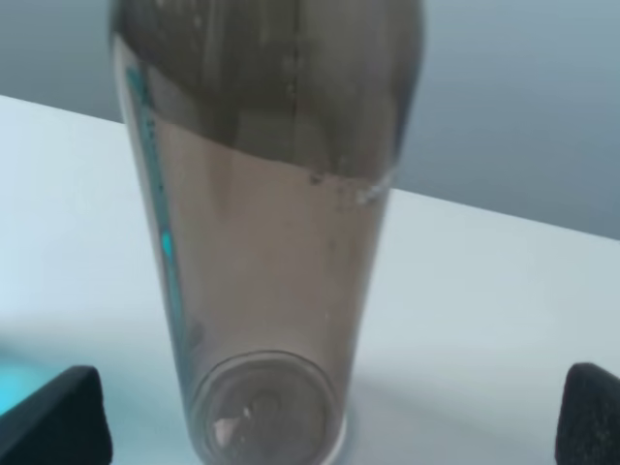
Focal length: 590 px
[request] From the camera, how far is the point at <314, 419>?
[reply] Depth: 9.7 in.
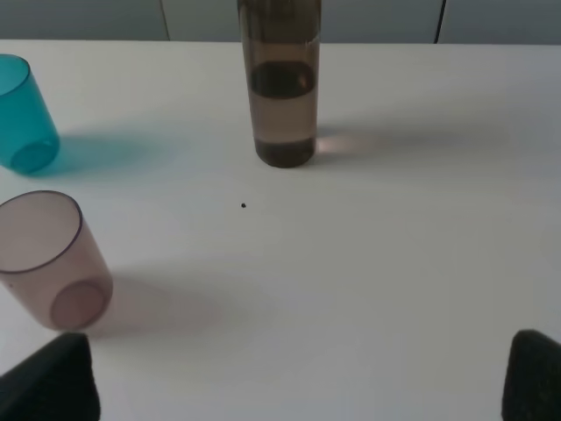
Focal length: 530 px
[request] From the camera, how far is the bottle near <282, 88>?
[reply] Depth: 17.4 in.
